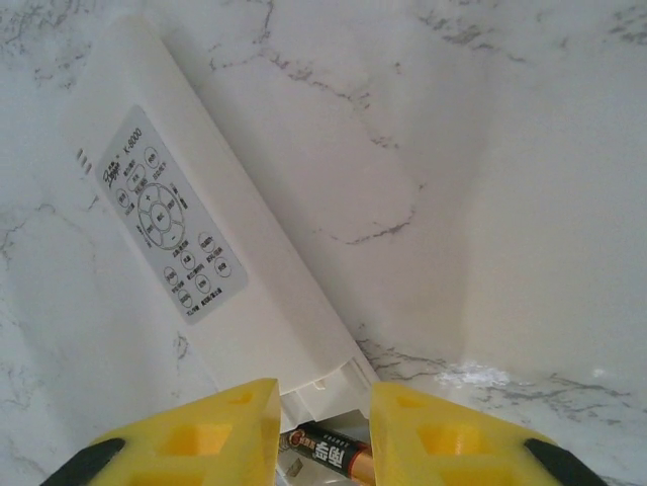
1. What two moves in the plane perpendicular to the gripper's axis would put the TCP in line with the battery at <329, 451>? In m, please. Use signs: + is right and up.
(0.001, -0.030)
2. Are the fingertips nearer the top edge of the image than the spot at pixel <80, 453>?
yes
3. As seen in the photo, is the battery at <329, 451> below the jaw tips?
yes
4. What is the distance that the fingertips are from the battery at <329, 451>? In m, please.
0.032
